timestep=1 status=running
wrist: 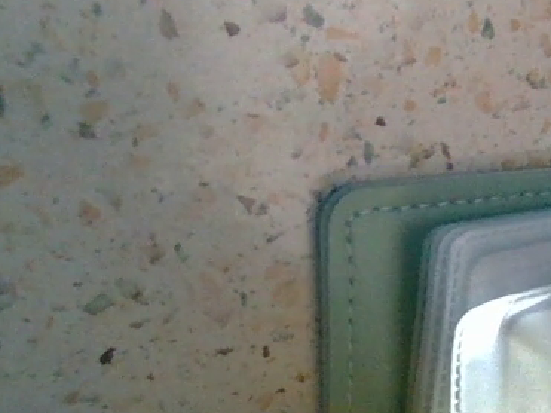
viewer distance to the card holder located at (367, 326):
8.2 cm
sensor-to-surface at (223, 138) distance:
7.2 cm
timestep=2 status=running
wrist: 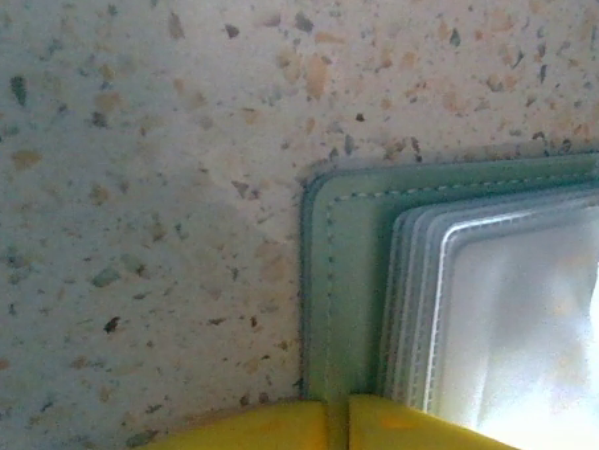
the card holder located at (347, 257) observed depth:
8.0 cm
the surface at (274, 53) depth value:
6.9 cm
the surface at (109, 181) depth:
6.6 cm
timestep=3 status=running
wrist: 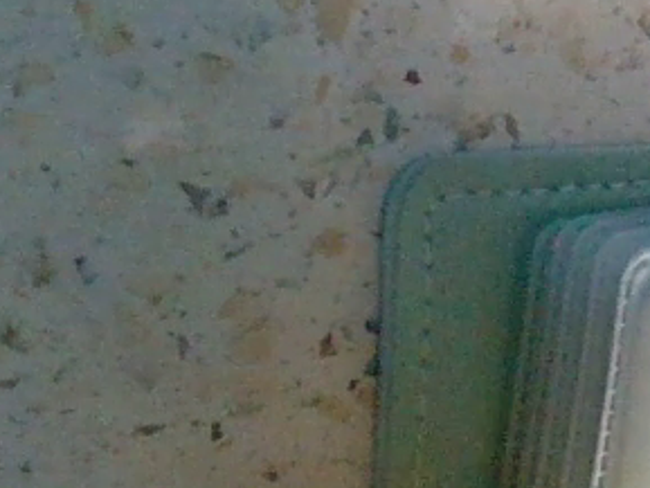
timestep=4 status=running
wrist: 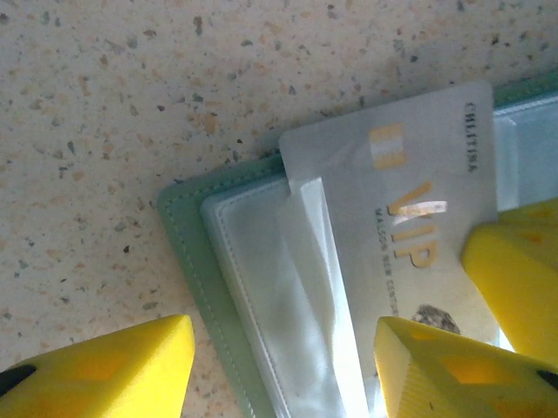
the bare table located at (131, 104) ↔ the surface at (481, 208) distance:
10.1 cm
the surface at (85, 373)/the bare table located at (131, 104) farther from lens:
The bare table located at (131, 104)
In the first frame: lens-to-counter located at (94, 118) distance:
6.7 cm
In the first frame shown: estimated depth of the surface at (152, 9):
6.6 cm
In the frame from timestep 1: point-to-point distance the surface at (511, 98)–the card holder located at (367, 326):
3.9 cm
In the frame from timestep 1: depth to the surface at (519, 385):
8.6 cm
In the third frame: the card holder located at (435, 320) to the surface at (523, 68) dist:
2.4 cm
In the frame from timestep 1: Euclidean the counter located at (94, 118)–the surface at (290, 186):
2.4 cm
